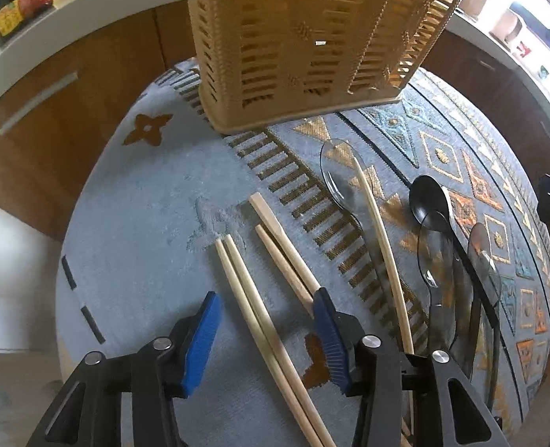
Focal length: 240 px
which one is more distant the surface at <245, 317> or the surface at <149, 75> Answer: the surface at <149, 75>
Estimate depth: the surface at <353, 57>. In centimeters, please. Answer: 12.7 centimetres
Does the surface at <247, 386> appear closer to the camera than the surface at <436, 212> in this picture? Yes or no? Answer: yes
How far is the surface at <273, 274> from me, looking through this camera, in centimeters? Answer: 13.3 centimetres
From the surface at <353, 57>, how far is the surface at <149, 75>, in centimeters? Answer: 24.7 centimetres
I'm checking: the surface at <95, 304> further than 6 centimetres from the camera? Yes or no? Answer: yes
